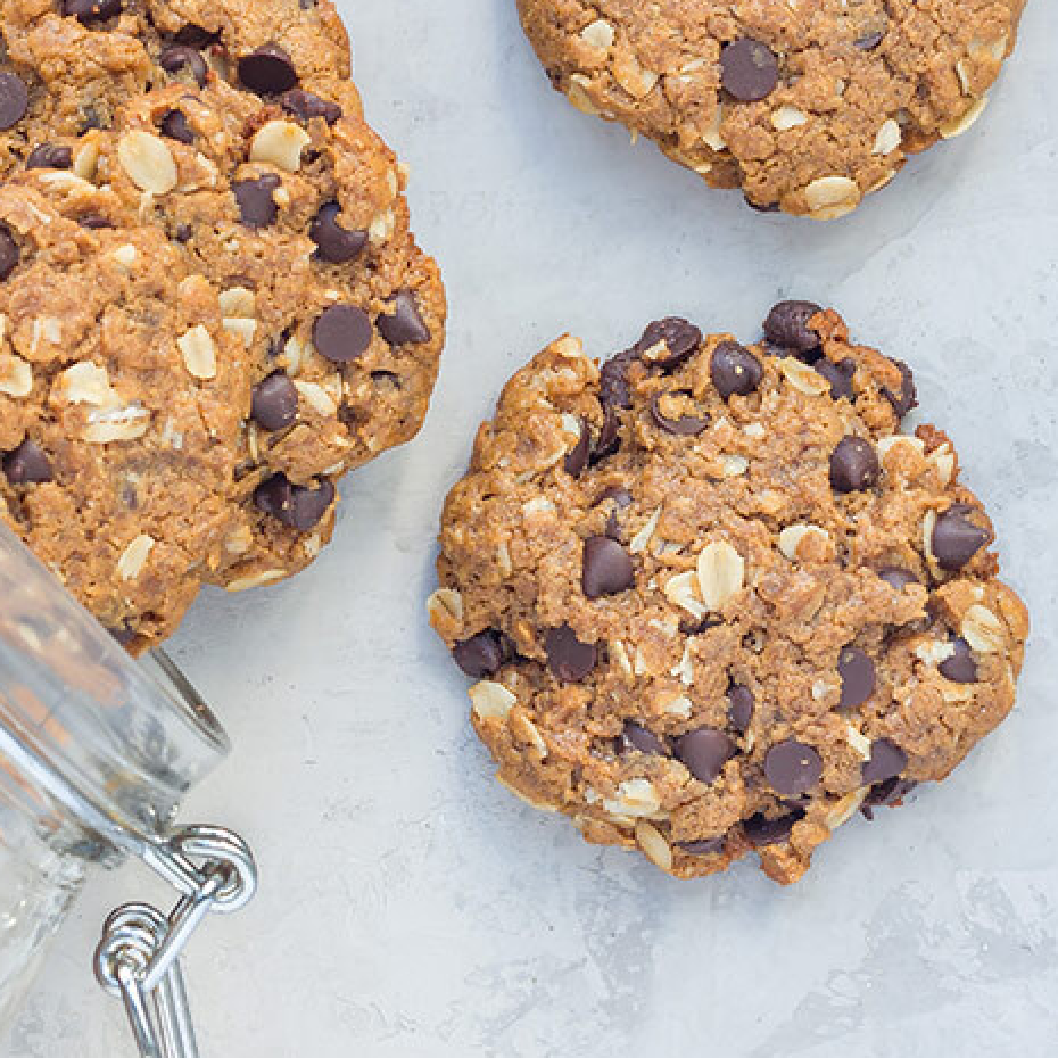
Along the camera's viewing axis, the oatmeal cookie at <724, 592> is 37 cm out.
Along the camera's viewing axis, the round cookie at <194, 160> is 34 cm out.
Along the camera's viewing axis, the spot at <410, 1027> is 39 cm out.
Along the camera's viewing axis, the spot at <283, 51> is 36 cm out.
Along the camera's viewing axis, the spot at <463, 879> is 39 cm out.
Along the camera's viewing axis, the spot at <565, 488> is 37 cm out.
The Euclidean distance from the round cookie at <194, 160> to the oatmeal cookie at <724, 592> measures 9 cm.
